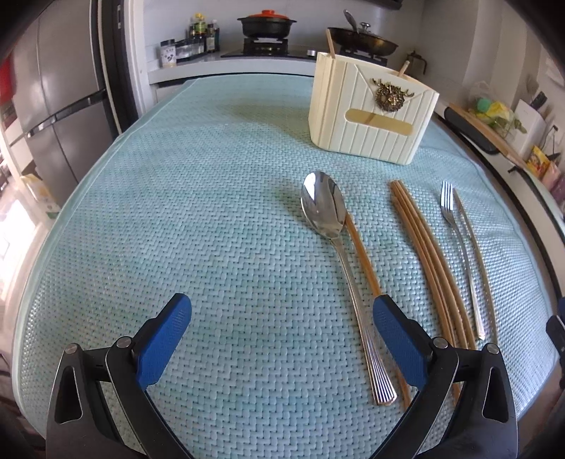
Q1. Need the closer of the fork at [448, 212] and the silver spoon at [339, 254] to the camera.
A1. For the fork at [448, 212] versus the silver spoon at [339, 254], closer to the camera is the silver spoon.

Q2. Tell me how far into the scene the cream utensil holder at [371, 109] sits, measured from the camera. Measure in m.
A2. The depth of the cream utensil holder at [371, 109] is 0.214 meters.

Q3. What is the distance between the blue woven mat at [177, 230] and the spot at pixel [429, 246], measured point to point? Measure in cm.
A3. The distance of the blue woven mat at [177, 230] from the spot at pixel [429, 246] is about 23.5 centimeters.

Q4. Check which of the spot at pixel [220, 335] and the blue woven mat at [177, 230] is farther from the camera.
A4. As for the spot at pixel [220, 335] and the blue woven mat at [177, 230], the farther away is the blue woven mat at [177, 230].

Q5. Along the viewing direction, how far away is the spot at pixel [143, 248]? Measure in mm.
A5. The spot at pixel [143, 248] appears at a camera distance of 162 millimeters.

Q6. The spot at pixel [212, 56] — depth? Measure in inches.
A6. In this image, the depth of the spot at pixel [212, 56] is roughly 24.6 inches.

